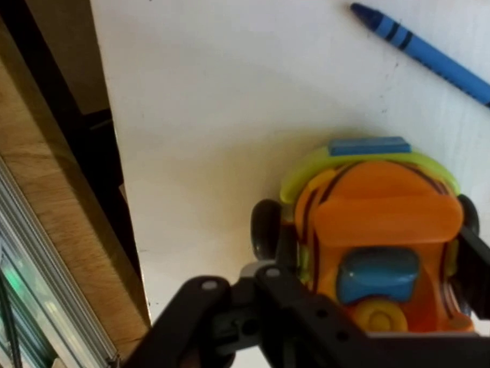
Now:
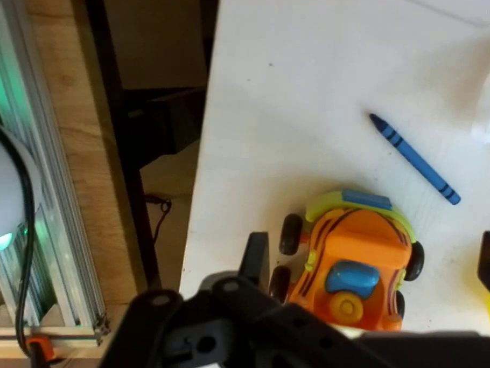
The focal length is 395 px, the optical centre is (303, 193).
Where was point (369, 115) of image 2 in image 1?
[351, 8]
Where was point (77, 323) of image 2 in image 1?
out of view
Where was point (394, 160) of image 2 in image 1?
[406, 73]
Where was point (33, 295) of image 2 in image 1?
[30, 353]
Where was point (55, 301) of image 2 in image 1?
[56, 355]
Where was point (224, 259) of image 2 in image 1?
hidden
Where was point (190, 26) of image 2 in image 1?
hidden
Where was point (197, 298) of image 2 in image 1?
on the gripper
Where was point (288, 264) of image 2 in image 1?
hidden
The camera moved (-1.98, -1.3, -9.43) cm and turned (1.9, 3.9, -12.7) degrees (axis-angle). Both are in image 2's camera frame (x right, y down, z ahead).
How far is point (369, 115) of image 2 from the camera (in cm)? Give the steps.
Same point in image 1: (351, 8)
Lens distortion: small
Corrected for the turn = (351, 8) rotated by (-1.9, -3.9, 12.7) degrees = (361, 37)
Parallax in y = 37 - 115 = -78 px
Pixels from centre = 37 - 193 = -156 px
Depth = (focal length × move down - pixels from centre × move ahead) / parallax = (395 × (-1.3) - (-156) × (-9.43)) / (-78) = (-513.5 - 1471.08) / (-78) = -1984.58 / (-78) = 25.4 cm
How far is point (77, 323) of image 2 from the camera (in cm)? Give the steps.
Same point in image 1: out of view, so can't triangulate
Depth by eye ≈ 52.3 cm
